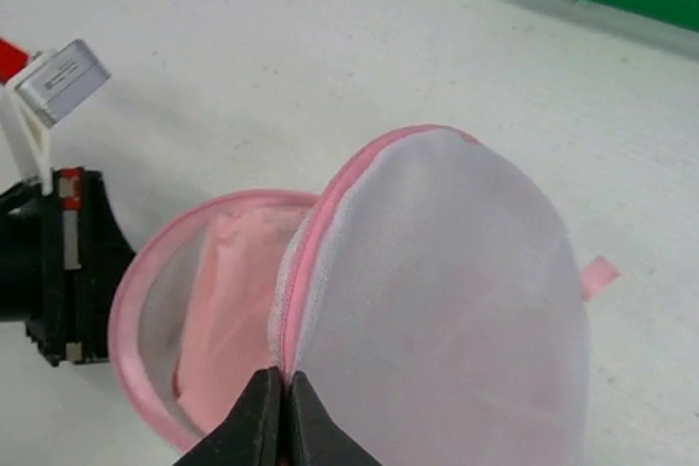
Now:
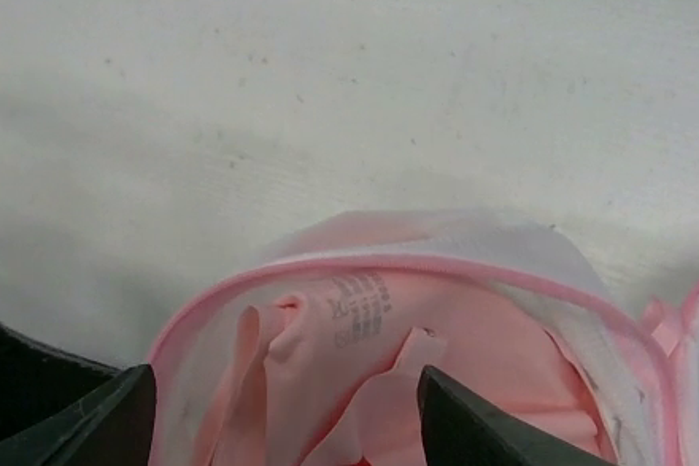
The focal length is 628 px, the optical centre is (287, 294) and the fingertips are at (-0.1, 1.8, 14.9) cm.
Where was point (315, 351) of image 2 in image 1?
[247, 241]
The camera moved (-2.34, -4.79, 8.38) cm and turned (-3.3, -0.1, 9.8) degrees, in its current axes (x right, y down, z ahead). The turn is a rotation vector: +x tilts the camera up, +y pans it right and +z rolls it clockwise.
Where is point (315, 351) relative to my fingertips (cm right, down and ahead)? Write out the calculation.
Same point in image 1: (247, 241)
Lens distortion: small
Corrected for the turn = (247, 241) rotated by (3.3, 0.1, -9.8) degrees = (236, 212)
Parallax in y = 212 − 351 = -139 px
Pixels from centre = 212 − 294 = -82 px
Depth = (focal length × move down − pixels from centre × move ahead) ÷ parallax = (628 × (-4.79) − (-82) × 8.38) ÷ (-139) = (-3008.12 − (-687.16)) ÷ (-139) = -2320.96 ÷ (-139) = 16.7 cm
Right of the camera = (x − centre x) × depth ÷ focal length = (315 − 287) × 16.7 ÷ 628 = 0.7 cm
Down from the camera = (y − centre y) × depth ÷ focal length = (351 − 294) × 16.7 ÷ 628 = 1.5 cm
From the fingertips = (right, down, depth) − fingertips = (0.7, 1.5, 16.7) − (-0.1, 1.8, 14.9) = (0.8, -0.3, 1.8) cm
Between the fingers? maybe
